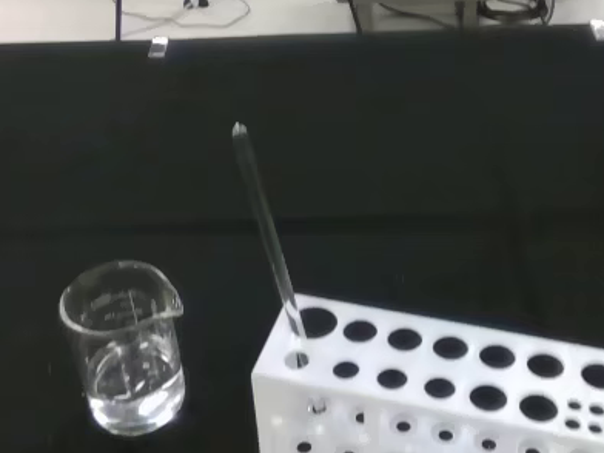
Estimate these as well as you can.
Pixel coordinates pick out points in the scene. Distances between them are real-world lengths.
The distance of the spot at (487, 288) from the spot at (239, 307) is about 0.194 meters.
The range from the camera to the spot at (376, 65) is 1.007 meters.
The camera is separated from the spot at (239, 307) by 0.733 meters.
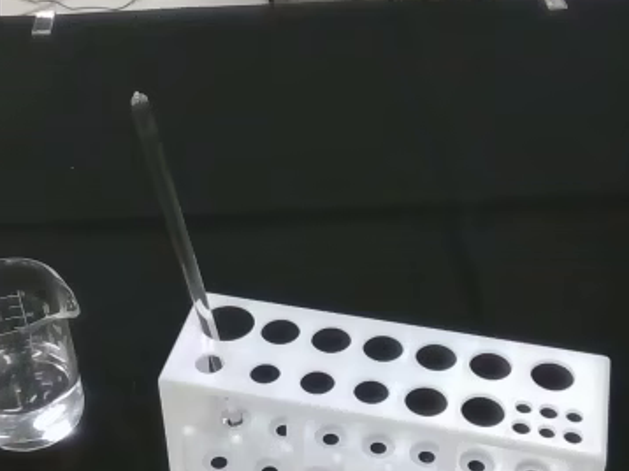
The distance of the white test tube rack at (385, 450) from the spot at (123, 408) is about 0.188 meters.
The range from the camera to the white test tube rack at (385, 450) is 0.551 meters.
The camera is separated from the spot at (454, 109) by 0.920 meters.
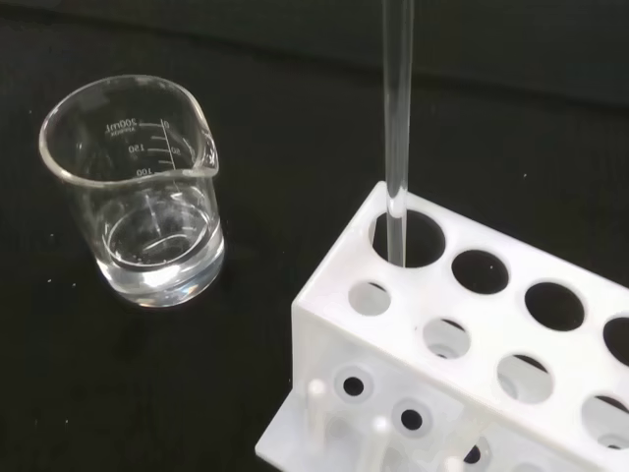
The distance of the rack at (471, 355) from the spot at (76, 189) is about 0.164 meters.
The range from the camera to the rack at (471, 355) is 0.207 meters.
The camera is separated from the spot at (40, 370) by 0.292 meters.
